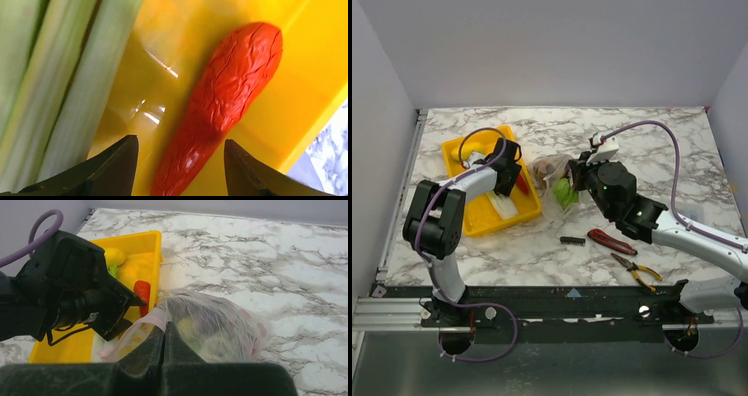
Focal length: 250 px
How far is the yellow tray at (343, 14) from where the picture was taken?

15.4 centimetres

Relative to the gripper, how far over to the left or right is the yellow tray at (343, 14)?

10.1 centimetres to the right

